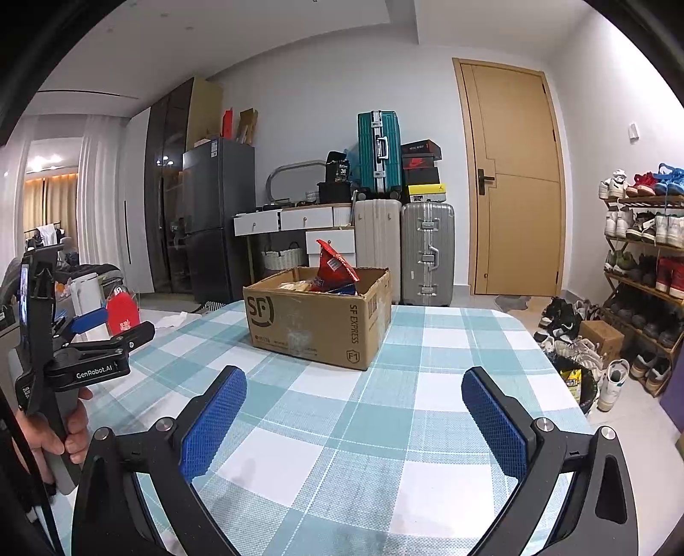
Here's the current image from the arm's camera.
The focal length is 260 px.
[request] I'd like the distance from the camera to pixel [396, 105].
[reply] About 95.2 in from the camera.
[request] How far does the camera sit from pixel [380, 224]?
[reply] Around 87.9 in.
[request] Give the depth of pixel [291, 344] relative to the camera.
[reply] Approximately 15.8 in.
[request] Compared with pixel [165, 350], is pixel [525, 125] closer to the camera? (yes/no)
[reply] No
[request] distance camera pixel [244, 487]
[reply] 6.5 in, roughly.
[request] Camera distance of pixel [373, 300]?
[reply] The camera is 14.8 in from pixel [373, 300].
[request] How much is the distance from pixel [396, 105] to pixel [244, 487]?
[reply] Roughly 130.3 in.
